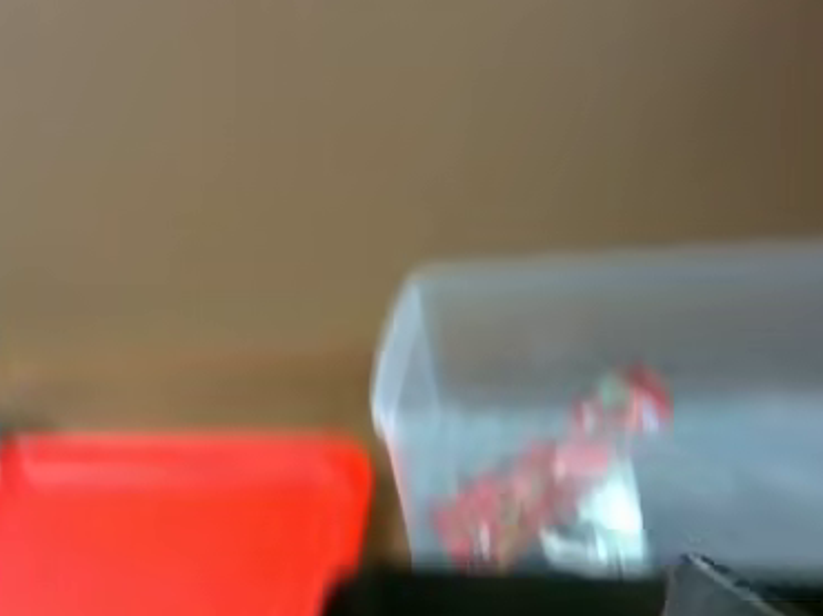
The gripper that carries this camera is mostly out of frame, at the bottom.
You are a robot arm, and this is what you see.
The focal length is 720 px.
Would the hand remain short of the tub seen at (724, 370) following a 20 inches forward move along its axis?
A. Yes
B. No
=> B
L/R offset to the tub seen at (724, 370) from the tips?
A. 9.6 inches to the left
B. 9.6 inches to the right
=> B
